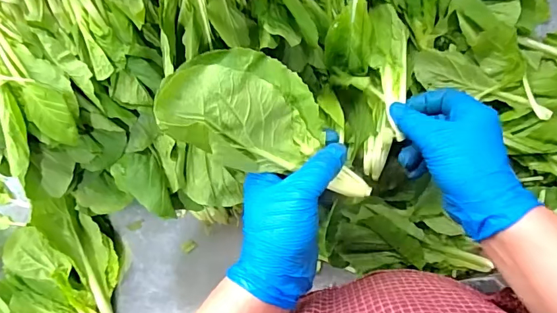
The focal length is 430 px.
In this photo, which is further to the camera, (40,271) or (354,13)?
(40,271)

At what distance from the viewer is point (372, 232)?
1.470 feet

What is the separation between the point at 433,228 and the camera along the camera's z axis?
462 millimetres

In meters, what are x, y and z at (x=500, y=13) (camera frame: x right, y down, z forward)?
(0.224, -0.144, 0.437)

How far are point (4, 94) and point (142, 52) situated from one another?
12.3 cm

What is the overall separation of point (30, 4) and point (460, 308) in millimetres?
429

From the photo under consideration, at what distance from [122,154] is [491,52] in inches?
15.21

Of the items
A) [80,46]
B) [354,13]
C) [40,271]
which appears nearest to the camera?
[80,46]

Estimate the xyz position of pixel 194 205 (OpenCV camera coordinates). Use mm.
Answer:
(-92, 53, 471)

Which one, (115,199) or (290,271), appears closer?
(290,271)

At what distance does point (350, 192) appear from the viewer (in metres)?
0.35

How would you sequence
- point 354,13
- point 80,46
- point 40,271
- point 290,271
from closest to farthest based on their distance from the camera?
point 290,271 < point 80,46 < point 354,13 < point 40,271

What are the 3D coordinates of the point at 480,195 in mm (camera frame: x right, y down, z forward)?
(154, 29, 330)

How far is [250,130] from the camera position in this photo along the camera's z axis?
12.66 inches

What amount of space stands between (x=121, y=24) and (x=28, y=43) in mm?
83

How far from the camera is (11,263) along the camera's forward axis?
0.51m

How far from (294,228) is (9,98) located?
0.28 metres

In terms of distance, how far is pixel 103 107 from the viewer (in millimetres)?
404

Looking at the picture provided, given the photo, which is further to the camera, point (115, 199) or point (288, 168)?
point (115, 199)

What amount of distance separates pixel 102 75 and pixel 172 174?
0.12 metres

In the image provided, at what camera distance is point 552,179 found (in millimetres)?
450

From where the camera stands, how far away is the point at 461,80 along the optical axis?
446 mm

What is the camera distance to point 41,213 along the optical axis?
507mm
